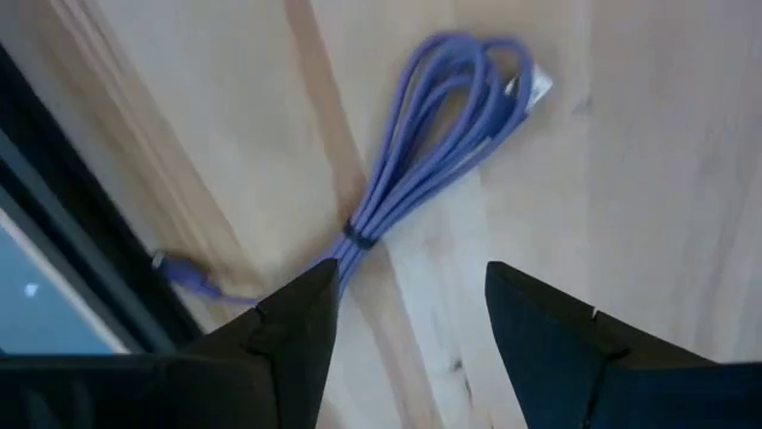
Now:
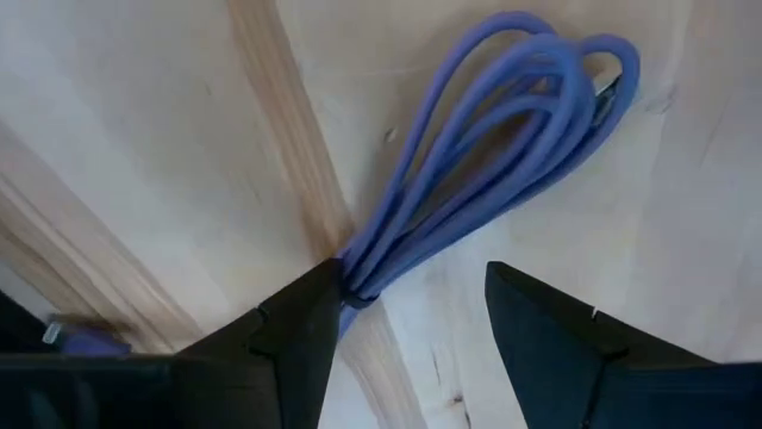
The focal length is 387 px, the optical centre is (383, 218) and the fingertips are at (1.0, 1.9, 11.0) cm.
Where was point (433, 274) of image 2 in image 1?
[431, 239]
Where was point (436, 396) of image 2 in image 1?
[438, 358]
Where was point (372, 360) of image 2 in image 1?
[381, 313]
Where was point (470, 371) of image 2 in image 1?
[466, 336]
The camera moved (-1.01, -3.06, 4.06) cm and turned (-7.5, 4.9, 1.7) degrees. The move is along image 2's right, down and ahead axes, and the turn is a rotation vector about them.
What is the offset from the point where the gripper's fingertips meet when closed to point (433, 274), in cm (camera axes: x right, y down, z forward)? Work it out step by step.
Match in image 1: (431, 239)
Lens distortion: small
Corrected for the turn = (431, 239) rotated by (7.5, -4.9, -1.7) degrees = (398, 187)
Shift in y = 187 - 274 = -87 px
Pixels from centre = 187 - 218 = -31 px
Depth = (focal length * move down - pixels from centre * move ahead) / shift = (387 * (-3.06) - (-31) * 4.06) / (-87) = (-1184.22 - (-125.86)) / (-87) = -1058.36 / (-87) = 12.2 cm
Right of the camera = (x - centre x) * depth / focal length = (433 - 383) * 12.2 / 387 = 1.6 cm
Down from the camera = (y - centre y) * depth / focal length = (274 - 218) * 12.2 / 387 = 1.8 cm
Offset = (right, down, depth) - fingertips = (1.6, 1.8, 12.2) - (1.0, 1.9, 11.0) = (0.6, -0.1, 1.2) cm
Between the fingers? maybe
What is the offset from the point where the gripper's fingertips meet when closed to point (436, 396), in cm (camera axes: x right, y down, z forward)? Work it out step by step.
Match in image 1: (438, 358)
Lens distortion: small
Corrected for the turn = (438, 358) rotated by (7.5, -4.9, -1.7) degrees = (406, 301)
Shift in y = 301 - 396 = -95 px
Pixels from centre = 301 - 218 = 83 px
Depth = (focal length * move down - pixels from centre * move ahead) / shift = (387 * (-3.06) - 83 * 4.06) / (-95) = (-1184.22 - 336.98) / (-95) = -1521.2 / (-95) = 16.0 cm
Right of the camera = (x - centre x) * depth / focal length = (436 - 383) * 16.0 / 387 = 2.2 cm
Down from the camera = (y - centre y) * depth / focal length = (396 - 218) * 16.0 / 387 = 7.4 cm
Offset = (right, down, depth) - fingertips = (2.2, 7.4, 16.0) - (1.0, 1.9, 11.0) = (1.2, 5.5, 5.0) cm
Between the fingers? no
